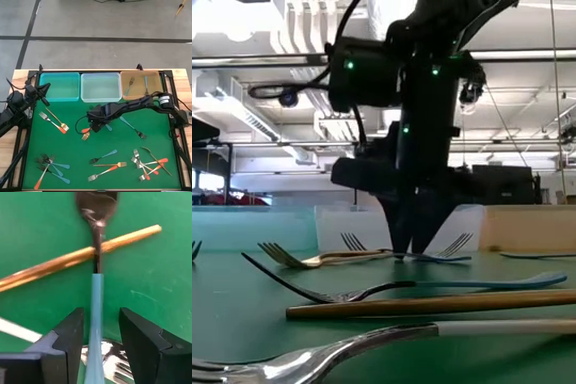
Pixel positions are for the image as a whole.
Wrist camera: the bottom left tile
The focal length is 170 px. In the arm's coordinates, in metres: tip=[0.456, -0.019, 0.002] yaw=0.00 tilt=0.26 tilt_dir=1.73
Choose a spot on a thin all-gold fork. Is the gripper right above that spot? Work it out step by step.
Thin all-gold fork: pixel (47, 269)
Where the gripper would land: (105, 316)
Gap right in the image ≈ -0.035 m
Gap up in the image ≈ 0.029 m
Image right, in the arm's axes = (cos(yaw), sin(yaw)) = (cos(0.00), sin(0.00)) = (1.000, 0.000)
Image up, in the arm's axes = (-sin(yaw), cos(yaw)) = (0.000, 1.000)
Move = gap right * image right + gap up * image up = -0.035 * (1.000, 0.000) + 0.029 * (0.000, 1.000) = (-0.035, 0.029) m
New position = tip + move = (0.456, -0.019) + (-0.035, 0.029) = (0.421, 0.010) m
Length of the move = sqrt((-0.035)^2 + 0.029^2) = 0.045 m
Lined up (within 0.02 m)? 0.045 >= 0.02, so no
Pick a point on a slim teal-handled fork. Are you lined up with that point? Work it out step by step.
Slim teal-handled fork: pixel (96, 293)
Where the gripper would land: (105, 316)
Gap right in the image ≈ -0.005 m
Gap up in the image ≈ 0.015 m
Image right, in the arm's axes = (cos(yaw), sin(yaw)) = (cos(0.00), sin(0.00)) = (1.000, 0.000)
Image up, in the arm's axes = (-sin(yaw), cos(yaw)) = (0.000, 1.000)
Move = gap right * image right + gap up * image up = -0.005 * (1.000, 0.000) + 0.015 * (0.000, 1.000) = (-0.005, 0.015) m
New position = tip + move = (0.456, -0.019) + (-0.005, 0.015) = (0.451, -0.004) m
Length of the move = sqrt((-0.005)^2 + 0.015^2) = 0.016 m
Lined up (within 0.02 m)? 0.016 < 0.02, so yes
